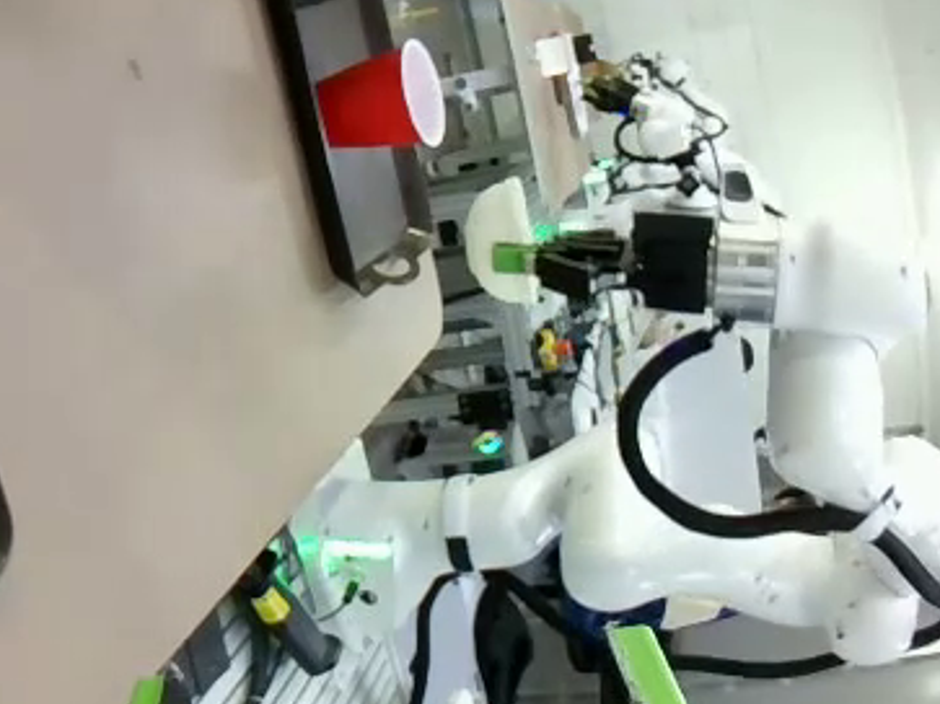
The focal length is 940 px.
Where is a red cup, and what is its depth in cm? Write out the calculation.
Location: (387, 102)
Edges: (319, 93), (441, 93)
Apparent size = 441 - 319 = 122 px
Physical size ≈ 12.9 cm
Distance = focal length · physical size / apparent size = 940 · 12.9 / 122 = 99.4 cm
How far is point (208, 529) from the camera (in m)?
0.72
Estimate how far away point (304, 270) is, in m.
0.99
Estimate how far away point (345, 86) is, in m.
0.95
